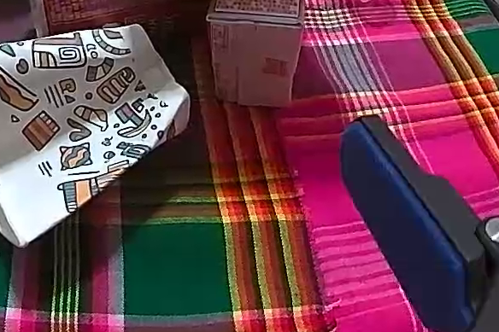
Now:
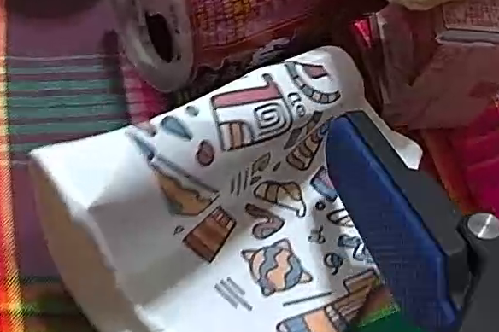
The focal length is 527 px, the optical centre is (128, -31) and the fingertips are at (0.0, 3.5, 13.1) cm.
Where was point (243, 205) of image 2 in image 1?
[66, 118]
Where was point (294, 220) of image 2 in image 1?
[97, 132]
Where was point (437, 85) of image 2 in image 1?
[230, 60]
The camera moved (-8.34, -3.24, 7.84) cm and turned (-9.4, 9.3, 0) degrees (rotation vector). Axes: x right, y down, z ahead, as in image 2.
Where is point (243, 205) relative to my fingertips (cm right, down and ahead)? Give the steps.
Match in image 1: (66, 118)
Lens distortion: noticeable, but triangulation still works here
With the camera's turn undone = (66, 118) rotated by (9.4, -9.3, 0) degrees = (-20, 31)
Shift in x = -20 − 243 = -263 px
Pixels from centre = -20 − 128 = -148 px
Depth = (focal length × move right − pixels from centre × move ahead) / shift = (527 × (-8.34) − (-148) × 7.84) / (-263) = (-4395.18 − (-1160.32)) / (-263) = -3234.86 / (-263) = 12.3 cm
Right of the camera ≈ 2.9 cm
Down from the camera ≈ 6.0 cm
From the fingertips = (right, down, depth) − fingertips = (2.9, 6.0, 12.3) − (0.0, 3.5, 13.1) = (2.9, 2.5, -0.8) cm
Is that point where the fingertips would close? no
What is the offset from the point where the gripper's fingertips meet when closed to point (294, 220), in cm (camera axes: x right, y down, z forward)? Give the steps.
Match in image 1: (97, 132)
Lens distortion: too large to triangulate
Estimated depth ≈ 11.4 cm
Right of the camera ≈ 4.1 cm
Down from the camera ≈ 6.1 cm
From the fingertips = (right, down, depth) − fingertips = (4.1, 6.1, 11.4) − (0.0, 3.5, 13.1) = (4.1, 2.6, -1.7) cm
Is that point where the fingertips would close? no
